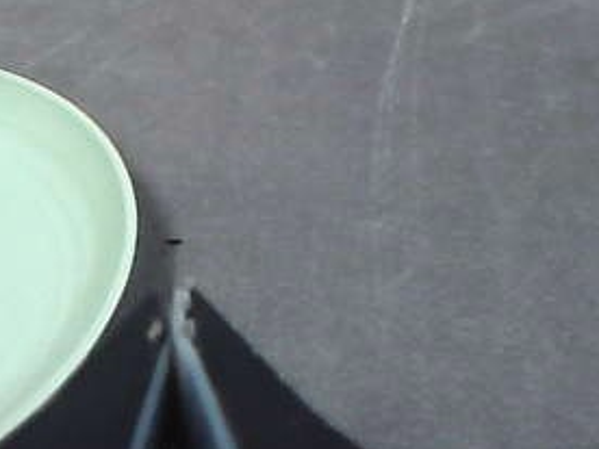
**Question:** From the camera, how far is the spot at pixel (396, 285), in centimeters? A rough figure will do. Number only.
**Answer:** 31

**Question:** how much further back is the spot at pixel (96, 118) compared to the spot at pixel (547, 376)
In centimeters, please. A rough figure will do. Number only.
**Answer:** 8

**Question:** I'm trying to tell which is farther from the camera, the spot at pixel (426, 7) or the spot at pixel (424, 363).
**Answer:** spot at pixel (426, 7)

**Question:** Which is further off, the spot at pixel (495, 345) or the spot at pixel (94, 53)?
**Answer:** spot at pixel (94, 53)

